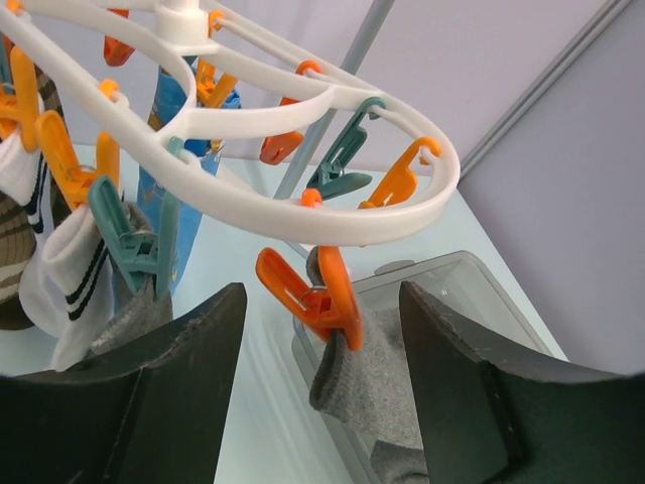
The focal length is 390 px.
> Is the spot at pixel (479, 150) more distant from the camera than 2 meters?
nope
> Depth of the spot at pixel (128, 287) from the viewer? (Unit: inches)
Depth: 5.1 inches.
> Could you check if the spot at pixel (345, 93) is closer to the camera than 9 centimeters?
nope
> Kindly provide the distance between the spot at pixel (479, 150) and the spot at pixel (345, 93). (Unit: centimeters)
Roughly 93.8 centimeters.
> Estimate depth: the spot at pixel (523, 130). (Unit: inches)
The depth is 37.1 inches.
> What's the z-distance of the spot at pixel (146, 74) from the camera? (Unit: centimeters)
Somewhere near 54.7 centimeters.
